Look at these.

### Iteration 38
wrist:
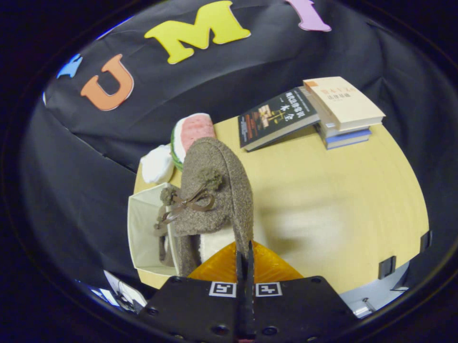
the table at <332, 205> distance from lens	31.9 centimeters

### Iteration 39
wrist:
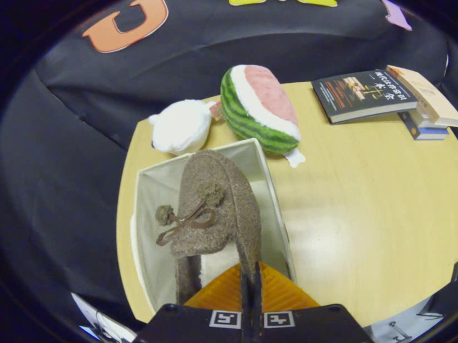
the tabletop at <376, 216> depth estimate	25.7 centimeters
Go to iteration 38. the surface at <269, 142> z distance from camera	46.1 centimeters
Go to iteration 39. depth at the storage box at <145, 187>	26.5 centimeters
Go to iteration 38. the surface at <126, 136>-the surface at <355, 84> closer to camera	the surface at <355, 84>
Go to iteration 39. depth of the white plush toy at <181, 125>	38.4 centimeters
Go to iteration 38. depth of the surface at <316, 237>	29.5 centimeters
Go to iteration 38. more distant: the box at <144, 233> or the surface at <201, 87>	the surface at <201, 87>
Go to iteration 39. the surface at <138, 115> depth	68.6 centimeters
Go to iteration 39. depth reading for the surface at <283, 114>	31.1 centimeters
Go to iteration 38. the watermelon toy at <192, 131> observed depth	50.1 centimeters
